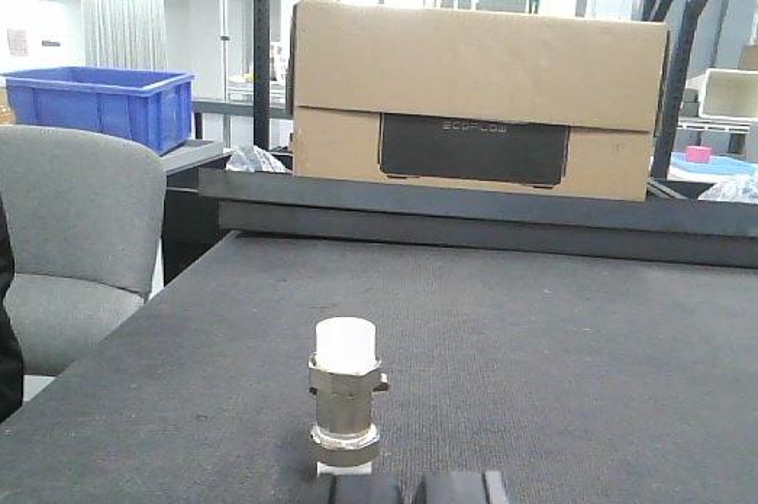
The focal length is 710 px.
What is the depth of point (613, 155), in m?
0.922
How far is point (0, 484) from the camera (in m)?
0.394
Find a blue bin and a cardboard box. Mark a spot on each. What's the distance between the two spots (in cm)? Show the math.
Blue bin: at (93, 102), depth ≈ 143.9 cm
Cardboard box: at (476, 87), depth ≈ 89.7 cm
Gap across the image ≈ 71.8 cm
Depth gap = 143.9 − 89.7 = 54.2 cm
Straight-line distance = √(gap across the image² + depth gap²) = √(71.8² + 54.2²) = 90.0 cm
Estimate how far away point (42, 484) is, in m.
0.396
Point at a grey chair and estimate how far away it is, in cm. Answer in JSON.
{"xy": [73, 216], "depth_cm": 110.5}
